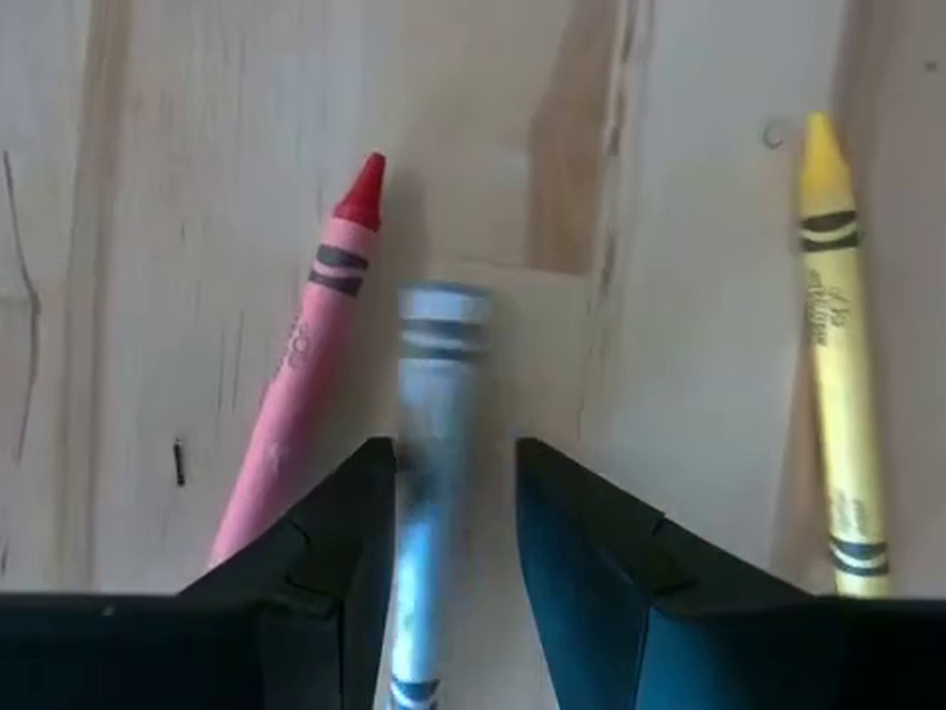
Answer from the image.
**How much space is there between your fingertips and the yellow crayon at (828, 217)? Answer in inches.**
Approx. 3 in

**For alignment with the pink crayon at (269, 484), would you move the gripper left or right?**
Left

